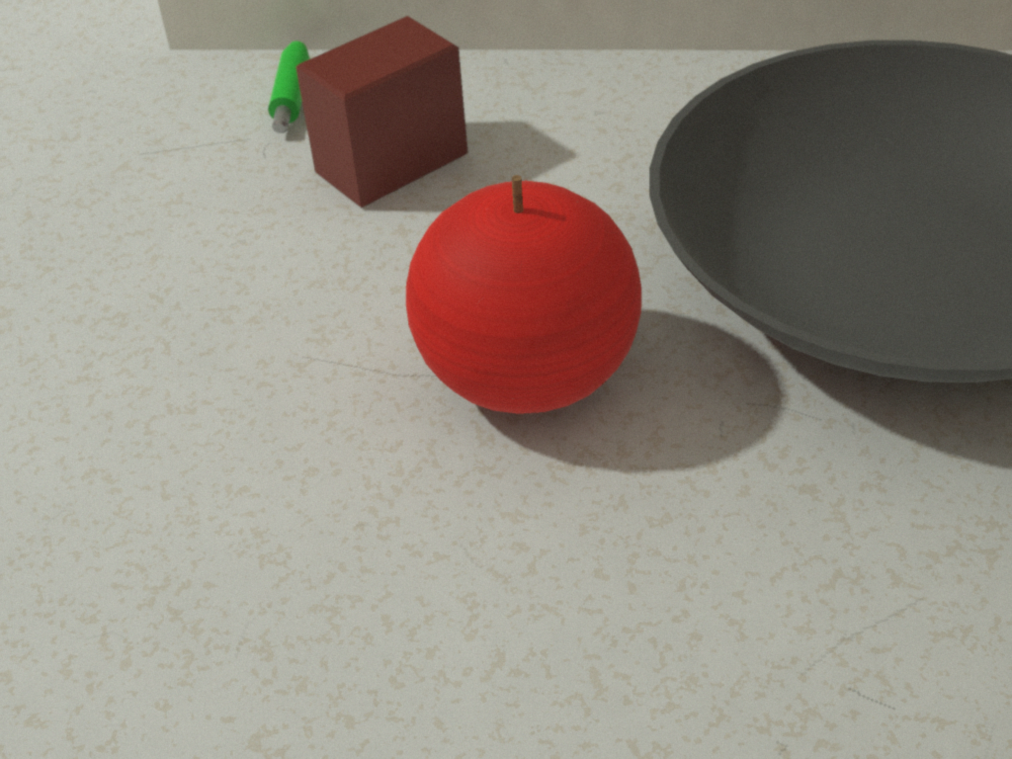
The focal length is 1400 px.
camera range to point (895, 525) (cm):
35.1
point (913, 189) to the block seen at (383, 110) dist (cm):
17.0
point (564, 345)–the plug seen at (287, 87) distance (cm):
19.5
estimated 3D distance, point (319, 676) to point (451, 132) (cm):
20.6
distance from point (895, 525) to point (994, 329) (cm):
7.8
